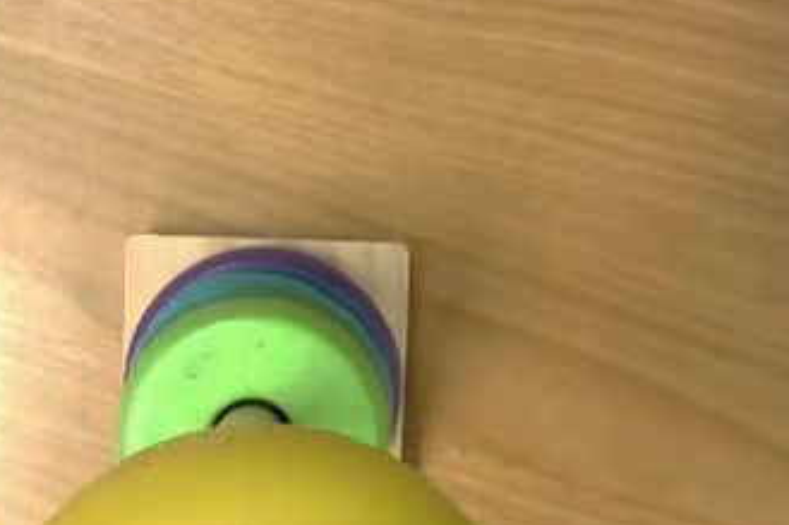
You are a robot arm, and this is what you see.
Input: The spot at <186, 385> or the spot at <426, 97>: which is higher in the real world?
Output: The one that's higher is the spot at <186, 385>.
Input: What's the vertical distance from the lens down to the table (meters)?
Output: The lens's height over the table is 0.293 m.
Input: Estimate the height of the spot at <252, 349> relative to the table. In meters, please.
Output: Relative to the table, the height of the spot at <252, 349> is 0.093 m.
